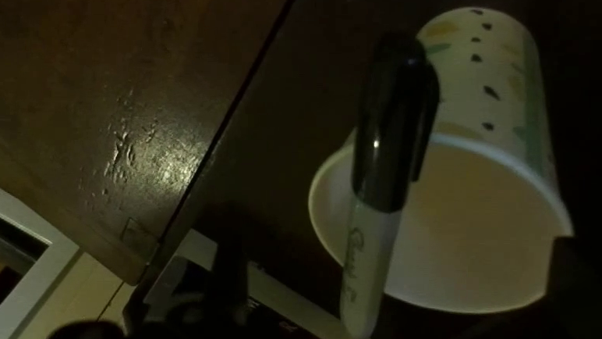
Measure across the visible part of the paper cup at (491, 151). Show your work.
Actual size ~ 12.4 cm
Edges: (471, 313), (509, 17)
Apparent size = sqrt((509 - 471)**2 + (313 - 17)**2) = 298 px
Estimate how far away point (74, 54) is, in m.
0.377
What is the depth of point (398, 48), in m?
0.143
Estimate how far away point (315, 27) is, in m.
0.289
